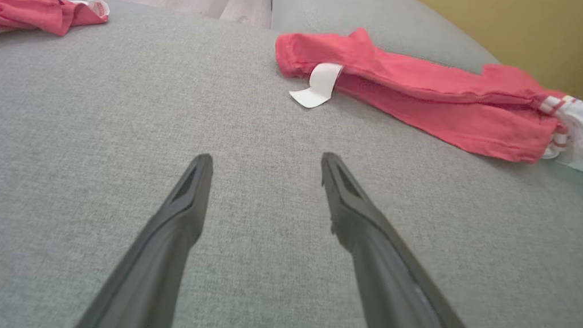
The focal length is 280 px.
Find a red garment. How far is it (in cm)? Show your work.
Position in the image: (474, 109)
Edge pixels: (276, 55), (556, 126)
Apparent span = √((556 - 276)² + (126 - 55)²) = 289 px
True span ≈ 25.2 cm
Distance = focal length · true span / apparent span = 280 · 25.2 / 289 = 24.4 cm
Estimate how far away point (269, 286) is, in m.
0.14
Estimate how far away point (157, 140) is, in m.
0.18
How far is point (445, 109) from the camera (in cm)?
25.2
